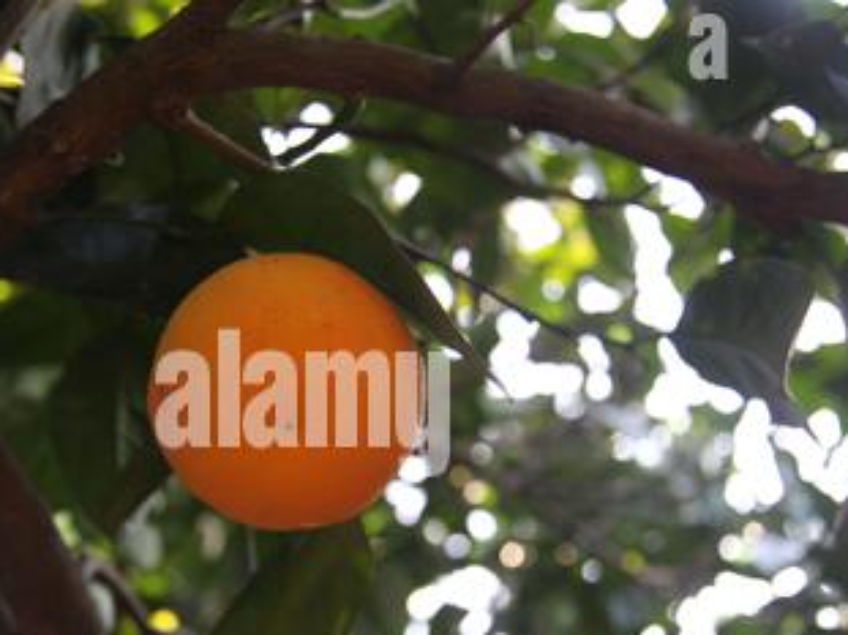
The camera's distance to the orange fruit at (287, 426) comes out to 61.2 centimeters.
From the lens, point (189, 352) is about 61.7 centimeters away.
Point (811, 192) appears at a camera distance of 62.4 centimeters.
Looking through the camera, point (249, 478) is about 61.7 centimeters away.
